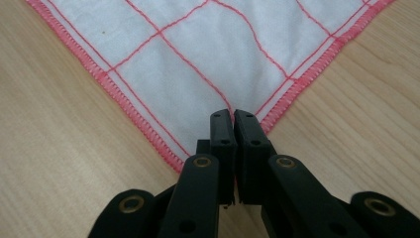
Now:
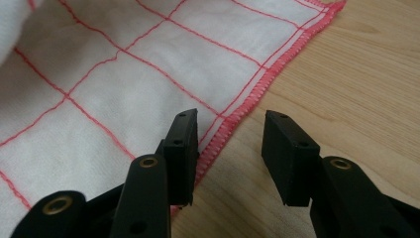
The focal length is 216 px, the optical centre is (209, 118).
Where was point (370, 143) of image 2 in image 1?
[419, 85]
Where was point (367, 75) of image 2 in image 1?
out of view
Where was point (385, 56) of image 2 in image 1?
out of view
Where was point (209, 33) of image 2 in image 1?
out of view
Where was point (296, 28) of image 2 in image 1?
out of view
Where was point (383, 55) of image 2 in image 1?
out of view
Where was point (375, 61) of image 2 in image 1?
out of view
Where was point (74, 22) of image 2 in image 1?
out of view
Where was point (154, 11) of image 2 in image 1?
out of view
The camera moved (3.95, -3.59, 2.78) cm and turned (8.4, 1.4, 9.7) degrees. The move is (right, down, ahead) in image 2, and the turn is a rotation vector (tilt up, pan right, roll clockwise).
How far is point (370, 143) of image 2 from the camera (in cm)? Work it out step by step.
Match in image 1: (419, 85)
Lens distortion: small
Without the rotation = (419, 85) rotated by (-8.4, -1.4, -9.7) degrees = (399, 84)
Shift in y = 84 − 143 = -59 px
Pixels from centre = 84 − 118 = -34 px
Depth = (focal length × move down − pixels from centre × move ahead) / shift = (216 × (-3.59) − (-34) × 2.78) / (-59) = (-775.44 − (-94.52)) / (-59) = -680.92 / (-59) = 11.5 cm
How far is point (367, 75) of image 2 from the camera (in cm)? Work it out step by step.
Match in image 1: out of view, so can't triangulate
Estimated depth ≈ 13.8 cm
